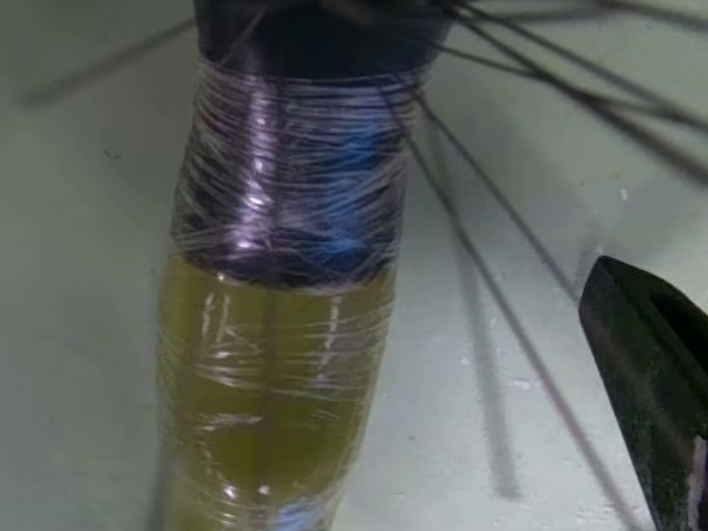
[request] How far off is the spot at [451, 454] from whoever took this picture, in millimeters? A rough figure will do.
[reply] 149
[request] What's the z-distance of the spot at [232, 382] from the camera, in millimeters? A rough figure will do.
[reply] 108
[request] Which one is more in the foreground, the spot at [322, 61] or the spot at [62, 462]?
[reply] spot at [322, 61]
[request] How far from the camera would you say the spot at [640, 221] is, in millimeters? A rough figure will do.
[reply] 135
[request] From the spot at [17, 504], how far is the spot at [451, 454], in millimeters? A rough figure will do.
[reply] 71
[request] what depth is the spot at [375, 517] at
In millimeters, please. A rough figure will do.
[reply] 153
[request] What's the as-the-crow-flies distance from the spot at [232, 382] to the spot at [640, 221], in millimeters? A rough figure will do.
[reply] 62
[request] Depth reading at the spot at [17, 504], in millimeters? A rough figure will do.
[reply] 143
